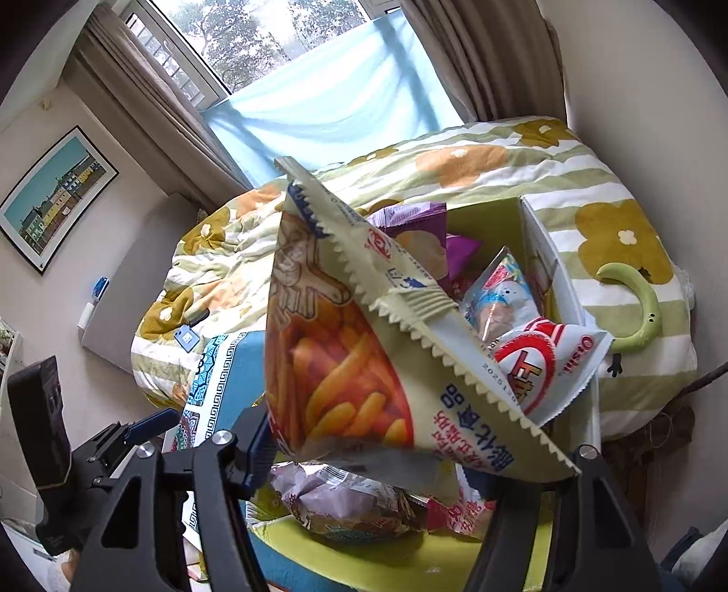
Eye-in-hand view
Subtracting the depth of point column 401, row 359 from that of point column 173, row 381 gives 80 cm.
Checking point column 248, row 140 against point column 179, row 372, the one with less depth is point column 179, row 372.
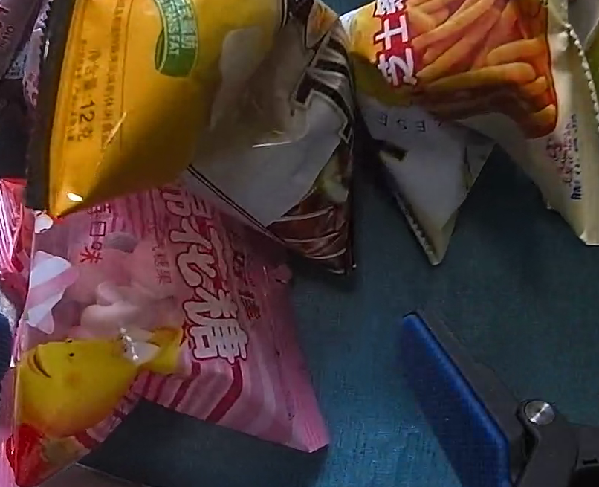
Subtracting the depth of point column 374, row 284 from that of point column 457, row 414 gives -8 cm.
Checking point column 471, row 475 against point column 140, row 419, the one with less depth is point column 471, row 475.
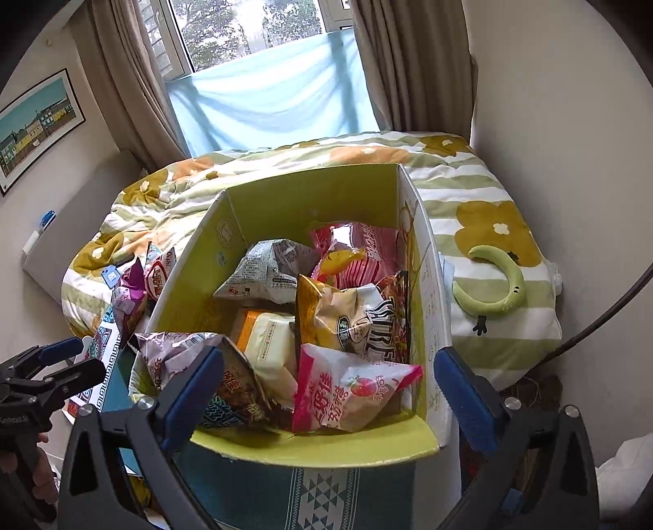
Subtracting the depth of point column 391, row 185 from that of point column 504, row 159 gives 45 cm.
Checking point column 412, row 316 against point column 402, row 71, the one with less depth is point column 412, row 316.
